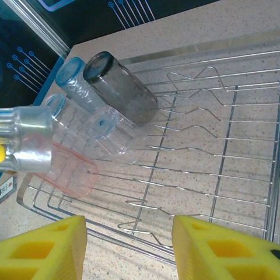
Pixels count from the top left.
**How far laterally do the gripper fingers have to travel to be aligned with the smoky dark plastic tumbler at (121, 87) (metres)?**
left by 0.009

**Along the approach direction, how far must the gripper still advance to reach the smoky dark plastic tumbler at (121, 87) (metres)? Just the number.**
0.315

